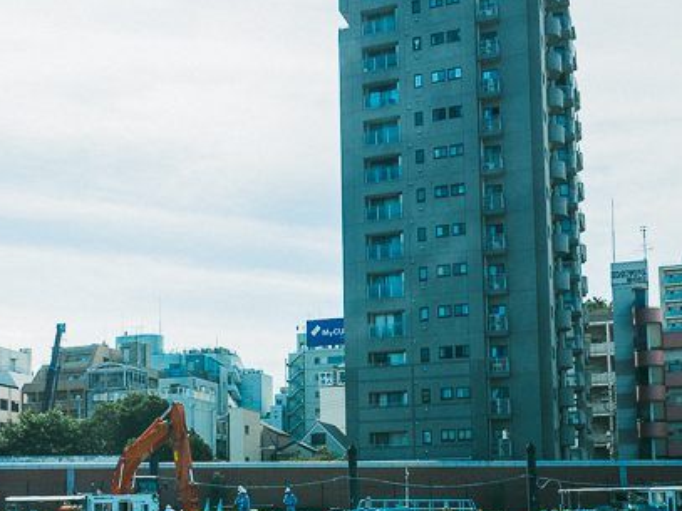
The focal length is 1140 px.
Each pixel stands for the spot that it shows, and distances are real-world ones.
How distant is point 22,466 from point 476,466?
28884mm

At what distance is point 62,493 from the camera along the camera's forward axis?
7135cm

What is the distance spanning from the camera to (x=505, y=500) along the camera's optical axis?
70.3 m

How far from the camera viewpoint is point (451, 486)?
70.7 metres

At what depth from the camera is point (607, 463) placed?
71.9 meters

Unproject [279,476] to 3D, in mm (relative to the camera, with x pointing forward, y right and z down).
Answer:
(72019, -3944, 14066)

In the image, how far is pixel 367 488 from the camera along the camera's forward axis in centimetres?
7103

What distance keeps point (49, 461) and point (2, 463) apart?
3241 mm

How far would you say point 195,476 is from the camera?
240 ft

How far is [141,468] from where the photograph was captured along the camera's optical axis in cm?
7668

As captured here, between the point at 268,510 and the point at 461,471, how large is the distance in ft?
40.2

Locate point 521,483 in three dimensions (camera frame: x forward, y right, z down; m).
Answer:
(70.19, 11.10, 14.02)

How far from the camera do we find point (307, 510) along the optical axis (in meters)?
70.9

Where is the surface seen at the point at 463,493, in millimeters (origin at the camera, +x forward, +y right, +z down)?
(70513, 7552, 14737)

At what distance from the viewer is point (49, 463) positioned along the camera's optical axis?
72.4m
